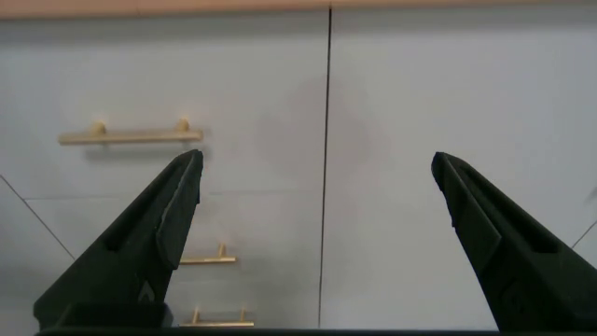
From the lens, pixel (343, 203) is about 410 mm away.
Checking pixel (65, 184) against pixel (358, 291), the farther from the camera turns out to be pixel (358, 291).
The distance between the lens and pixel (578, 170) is 384 mm.
